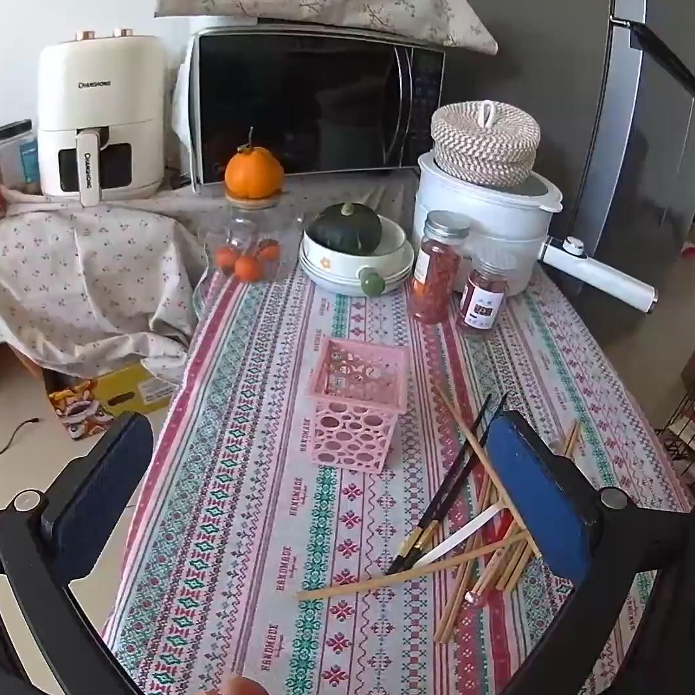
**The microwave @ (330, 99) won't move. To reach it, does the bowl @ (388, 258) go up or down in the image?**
Up

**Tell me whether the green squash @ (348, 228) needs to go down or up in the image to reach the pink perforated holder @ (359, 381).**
Down

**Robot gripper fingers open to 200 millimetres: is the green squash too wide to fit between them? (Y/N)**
N

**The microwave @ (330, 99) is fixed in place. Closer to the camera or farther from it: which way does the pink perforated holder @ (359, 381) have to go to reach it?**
Farther

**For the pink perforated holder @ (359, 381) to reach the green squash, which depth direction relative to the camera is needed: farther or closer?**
Farther

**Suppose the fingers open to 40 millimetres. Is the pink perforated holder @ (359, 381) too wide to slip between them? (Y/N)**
Y

